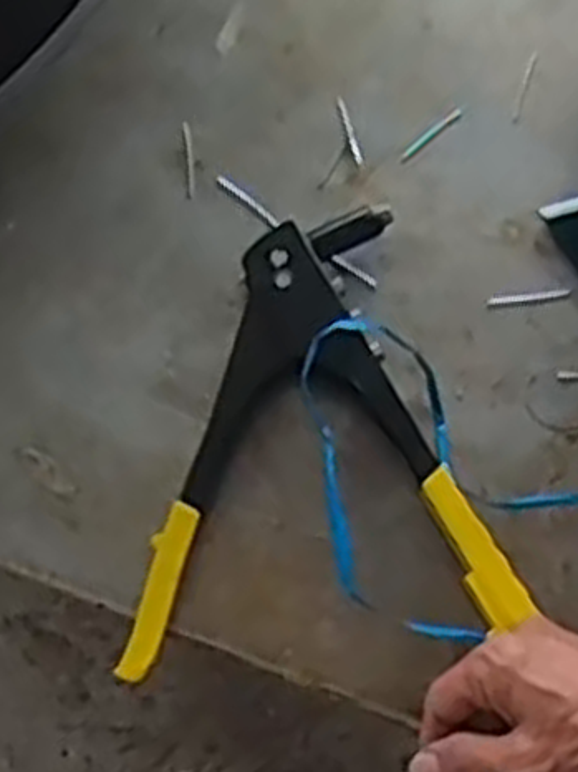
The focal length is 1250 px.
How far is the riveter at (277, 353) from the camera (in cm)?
61.8
